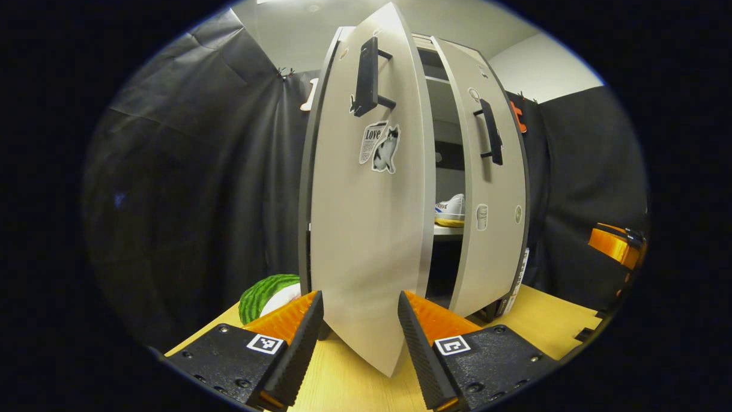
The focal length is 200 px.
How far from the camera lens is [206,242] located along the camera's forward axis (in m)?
0.463

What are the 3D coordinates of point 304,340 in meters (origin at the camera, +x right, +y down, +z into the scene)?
(-0.034, 0.084, 0.077)

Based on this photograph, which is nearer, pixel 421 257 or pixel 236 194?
pixel 421 257

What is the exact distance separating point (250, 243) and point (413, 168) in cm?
80.6

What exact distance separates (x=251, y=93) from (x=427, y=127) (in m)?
0.899

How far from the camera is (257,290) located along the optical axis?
375mm

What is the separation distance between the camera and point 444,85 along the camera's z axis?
394 millimetres

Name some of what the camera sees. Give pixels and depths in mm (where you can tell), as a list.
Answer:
- green striped cushion (267, 291): 381 mm
- wooden table (352, 387)
- white shoe (451, 209): 359 mm

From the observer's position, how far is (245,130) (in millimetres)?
645

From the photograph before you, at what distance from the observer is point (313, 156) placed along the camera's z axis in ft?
1.116

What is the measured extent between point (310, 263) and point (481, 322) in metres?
0.522

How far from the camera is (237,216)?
0.640 meters

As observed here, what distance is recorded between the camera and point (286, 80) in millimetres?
866

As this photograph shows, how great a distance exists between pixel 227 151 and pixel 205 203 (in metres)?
0.239

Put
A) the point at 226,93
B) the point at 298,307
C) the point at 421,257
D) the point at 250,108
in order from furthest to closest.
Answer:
the point at 250,108 > the point at 226,93 > the point at 421,257 > the point at 298,307

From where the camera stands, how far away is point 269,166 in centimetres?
84.9

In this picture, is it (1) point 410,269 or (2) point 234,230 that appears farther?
(2) point 234,230

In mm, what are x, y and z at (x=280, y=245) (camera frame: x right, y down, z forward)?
(-419, 217, 856)
